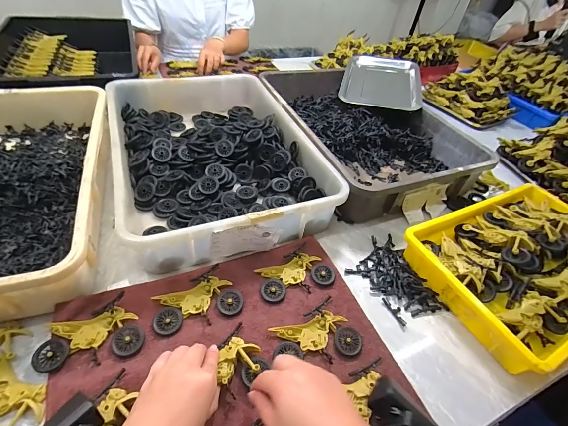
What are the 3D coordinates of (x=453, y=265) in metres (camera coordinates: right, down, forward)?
(0.270, 0.083, 0.491)

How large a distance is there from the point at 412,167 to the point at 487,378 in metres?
0.465

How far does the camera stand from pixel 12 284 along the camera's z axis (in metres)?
0.338

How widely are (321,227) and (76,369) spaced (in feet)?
1.314

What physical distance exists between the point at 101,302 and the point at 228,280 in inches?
6.75

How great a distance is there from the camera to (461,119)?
0.941 meters

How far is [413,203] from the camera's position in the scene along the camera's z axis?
609 millimetres

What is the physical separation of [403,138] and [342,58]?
1.761 ft

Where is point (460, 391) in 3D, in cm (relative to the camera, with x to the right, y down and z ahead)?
(22.8, 23.1, 39.9)

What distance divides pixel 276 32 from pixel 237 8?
3.872ft

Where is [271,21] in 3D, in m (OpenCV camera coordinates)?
(-0.084, -1.318, 2.119)

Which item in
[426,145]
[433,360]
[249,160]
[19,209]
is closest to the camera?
[433,360]

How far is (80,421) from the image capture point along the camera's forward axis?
10.11 inches

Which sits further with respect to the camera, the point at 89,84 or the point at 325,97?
the point at 325,97

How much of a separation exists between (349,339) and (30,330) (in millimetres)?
415

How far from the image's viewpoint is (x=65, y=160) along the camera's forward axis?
55.8 centimetres

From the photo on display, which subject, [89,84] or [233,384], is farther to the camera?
[89,84]

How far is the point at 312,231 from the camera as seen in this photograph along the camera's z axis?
0.550m

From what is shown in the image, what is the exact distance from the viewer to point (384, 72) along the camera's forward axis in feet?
2.941

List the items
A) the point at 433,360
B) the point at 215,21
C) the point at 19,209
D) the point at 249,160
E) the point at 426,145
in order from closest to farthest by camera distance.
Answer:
the point at 433,360 → the point at 19,209 → the point at 249,160 → the point at 426,145 → the point at 215,21

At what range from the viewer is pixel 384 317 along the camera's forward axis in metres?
0.460

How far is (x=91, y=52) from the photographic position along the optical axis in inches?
36.81

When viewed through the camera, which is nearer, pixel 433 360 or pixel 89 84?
pixel 433 360
